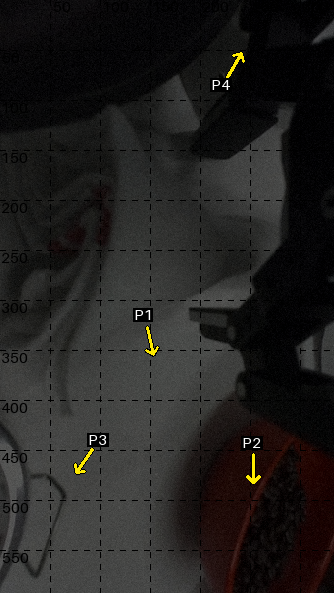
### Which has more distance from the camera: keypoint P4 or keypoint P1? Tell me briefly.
keypoint P1

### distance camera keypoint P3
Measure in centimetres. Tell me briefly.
Around 17.7 cm.

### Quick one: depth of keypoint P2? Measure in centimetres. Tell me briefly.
Approximately 19.4 cm.

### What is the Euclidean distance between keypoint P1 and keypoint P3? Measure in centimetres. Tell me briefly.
7.4 cm or so.

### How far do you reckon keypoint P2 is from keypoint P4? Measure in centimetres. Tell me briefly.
22.0 cm or so.

